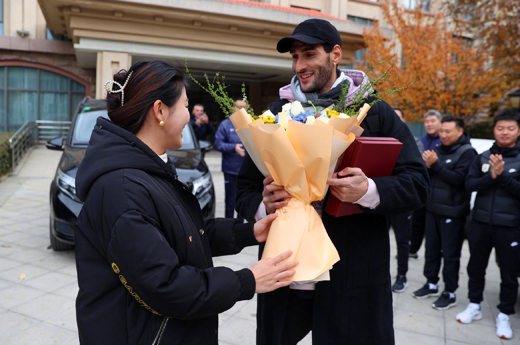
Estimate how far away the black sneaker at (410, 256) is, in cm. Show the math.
Opposite edges: (394, 256), (418, 256)
Real span parallel to the image plane ~ 35.1 cm
Apparent span = 418 - 394 = 24 px
Focal length ~ 400 px
Depth = focal length * real span / apparent span = 400 * 35.1 / 24 = 585.0 cm
